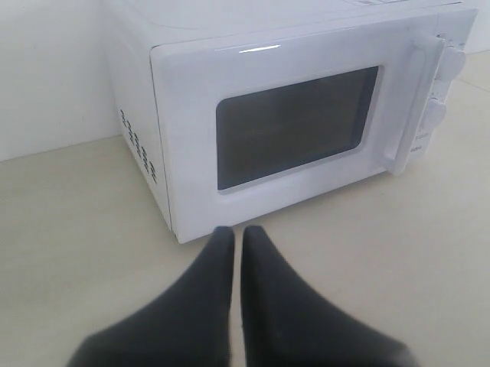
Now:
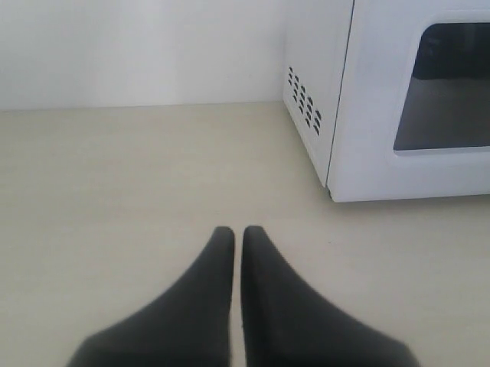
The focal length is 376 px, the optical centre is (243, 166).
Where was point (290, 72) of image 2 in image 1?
[122, 114]
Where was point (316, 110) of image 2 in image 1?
[150, 162]
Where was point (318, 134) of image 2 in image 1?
[156, 183]
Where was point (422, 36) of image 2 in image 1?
[215, 107]
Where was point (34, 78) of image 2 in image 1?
out of view
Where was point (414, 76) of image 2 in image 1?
[218, 133]
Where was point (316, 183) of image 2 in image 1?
[165, 222]
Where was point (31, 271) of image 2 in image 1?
out of view
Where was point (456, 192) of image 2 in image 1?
[274, 206]
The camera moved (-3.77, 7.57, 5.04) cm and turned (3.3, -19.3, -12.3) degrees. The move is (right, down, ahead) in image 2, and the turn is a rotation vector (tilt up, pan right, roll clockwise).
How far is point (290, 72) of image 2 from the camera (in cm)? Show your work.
Same point in image 1: (122, 114)
Lens distortion: small
Without the rotation = (122, 114) rotated by (-3.3, 19.3, 12.3) degrees = (263, 128)
Shift in y = 128 - 72 = 56 px
Pixels from centre = 128 - 166 = -38 px
Depth = (focal length * move down - pixels from centre * move ahead) / shift = (376 * 7.57 - (-38) * 5.04) / 56 = (2846.32 - (-191.52)) / 56 = 3037.84 / 56 = 54.2 cm
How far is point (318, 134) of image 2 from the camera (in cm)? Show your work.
Same point in image 1: (156, 183)
Lens distortion: small
Without the rotation = (156, 183) rotated by (-3.3, 19.3, 12.3) degrees = (279, 199)
Shift in y = 199 - 134 = 65 px
Pixels from centre = 199 - 166 = 33 px
Depth = (focal length * move down - pixels from centre * move ahead) / shift = (376 * 7.57 - 33 * 5.04) / 65 = (2846.32 - 166.32) / 65 = 2680 / 65 = 41.2 cm
